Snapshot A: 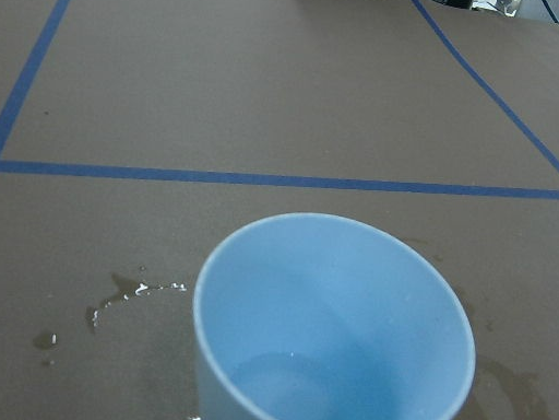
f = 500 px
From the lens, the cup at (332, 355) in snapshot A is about 193 millimeters away.
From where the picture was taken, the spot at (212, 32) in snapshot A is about 466 millimeters away.
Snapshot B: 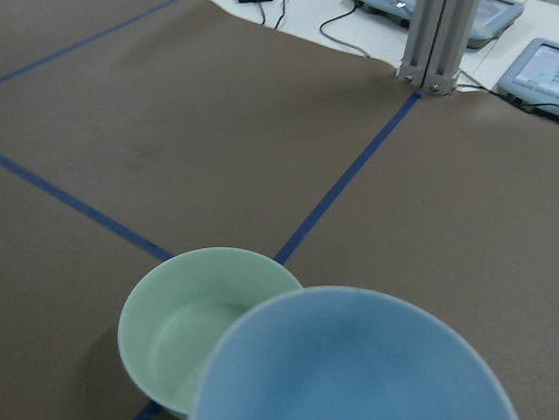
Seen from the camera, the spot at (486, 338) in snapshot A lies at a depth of 249 millimeters.
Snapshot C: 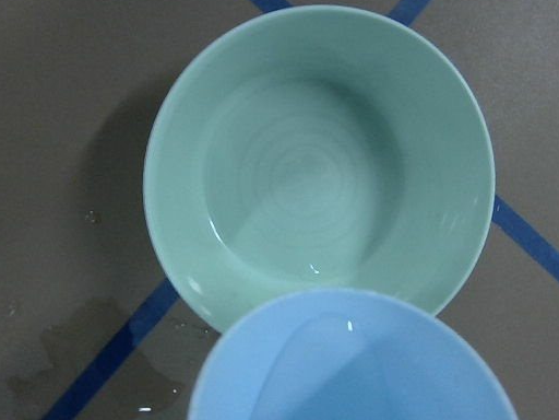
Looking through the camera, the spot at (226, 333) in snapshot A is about 172 millimeters away.
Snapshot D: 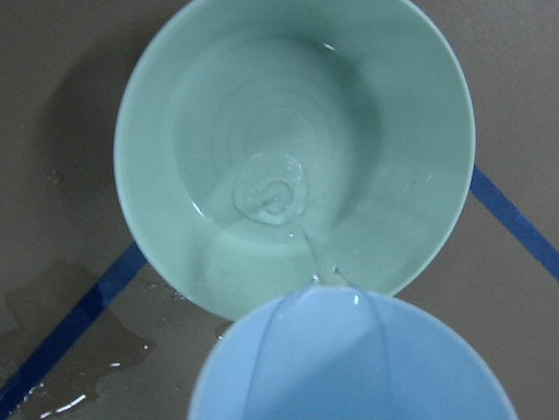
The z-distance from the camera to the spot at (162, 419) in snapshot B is 319 millimeters.
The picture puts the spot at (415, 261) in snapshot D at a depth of 183 millimeters.
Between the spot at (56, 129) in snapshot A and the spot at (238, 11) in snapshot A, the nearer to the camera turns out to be the spot at (56, 129) in snapshot A.
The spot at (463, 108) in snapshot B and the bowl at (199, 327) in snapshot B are 431 millimeters apart.
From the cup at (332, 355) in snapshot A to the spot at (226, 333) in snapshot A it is 45 millimeters.
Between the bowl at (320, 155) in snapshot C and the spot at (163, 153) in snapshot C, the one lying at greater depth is the bowl at (320, 155) in snapshot C.
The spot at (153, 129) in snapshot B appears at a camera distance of 552 millimeters.
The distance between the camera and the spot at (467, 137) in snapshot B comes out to 566 millimeters.
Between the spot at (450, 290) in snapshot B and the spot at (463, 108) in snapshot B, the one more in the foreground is the spot at (450, 290) in snapshot B.
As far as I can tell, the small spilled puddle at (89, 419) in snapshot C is 213 millimeters from the camera.
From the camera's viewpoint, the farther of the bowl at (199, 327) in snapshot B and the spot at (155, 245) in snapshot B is the spot at (155, 245) in snapshot B.
